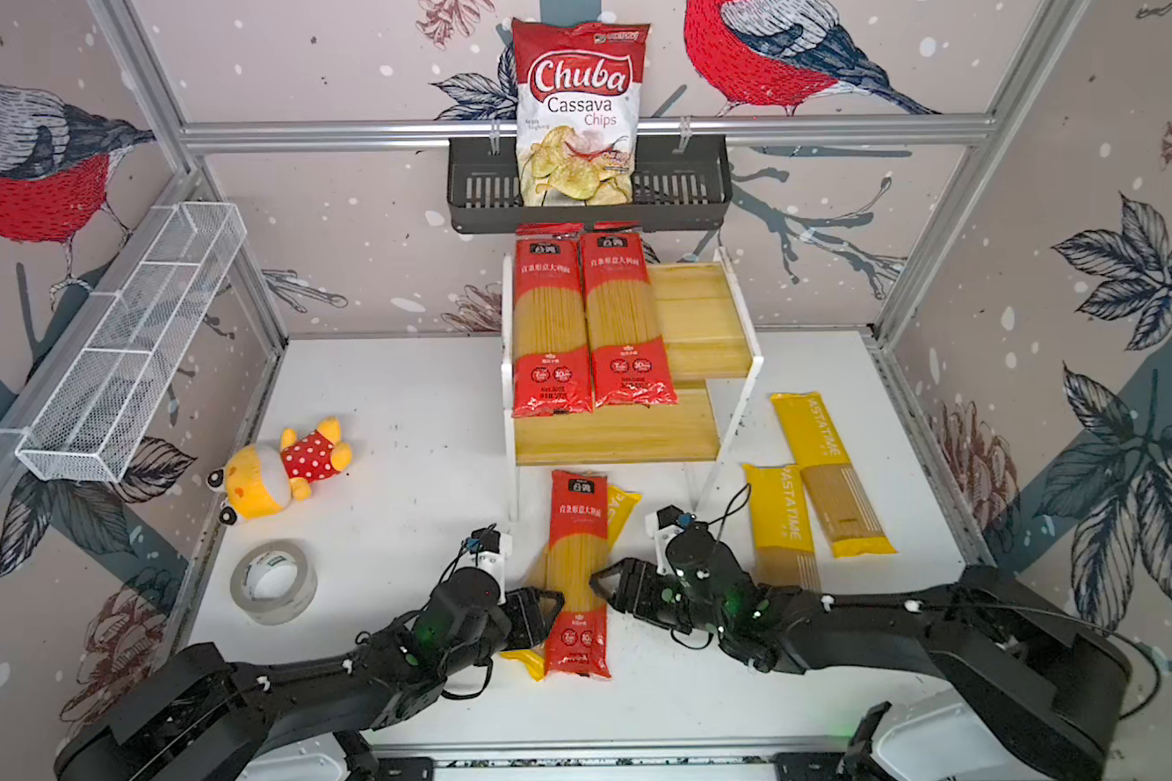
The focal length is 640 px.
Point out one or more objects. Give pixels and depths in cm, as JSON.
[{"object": "black hanging wire basket", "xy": [681, 183], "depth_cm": 96.3}, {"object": "yellow plush toy", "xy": [256, 479], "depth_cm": 94.5}, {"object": "clear tape roll", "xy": [275, 580], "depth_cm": 91.1}, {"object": "Chuba cassava chips bag", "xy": [579, 84], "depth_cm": 85.4}]
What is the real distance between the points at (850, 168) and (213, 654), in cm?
107.9
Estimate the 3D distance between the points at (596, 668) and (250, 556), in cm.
50.5
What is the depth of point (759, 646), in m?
0.651
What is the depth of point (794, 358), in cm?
123.9
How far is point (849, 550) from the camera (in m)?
0.938
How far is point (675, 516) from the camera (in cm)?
83.3
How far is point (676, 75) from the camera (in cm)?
90.8
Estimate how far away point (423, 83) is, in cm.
92.0
